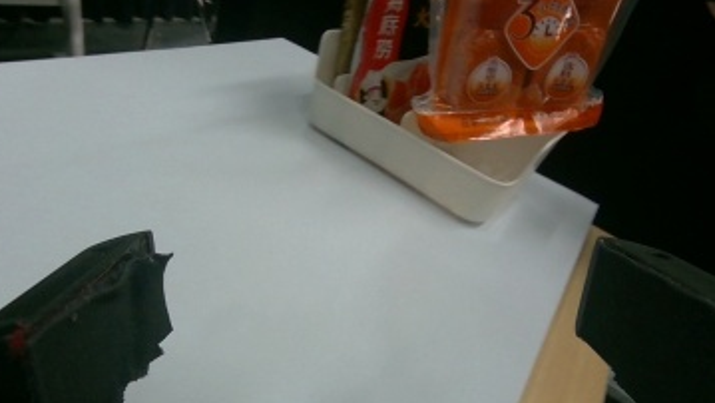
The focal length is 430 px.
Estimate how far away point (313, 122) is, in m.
0.450
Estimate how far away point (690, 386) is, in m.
0.062
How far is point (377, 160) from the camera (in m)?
0.418
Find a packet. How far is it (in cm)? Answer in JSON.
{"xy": [516, 44], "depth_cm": 32.3}
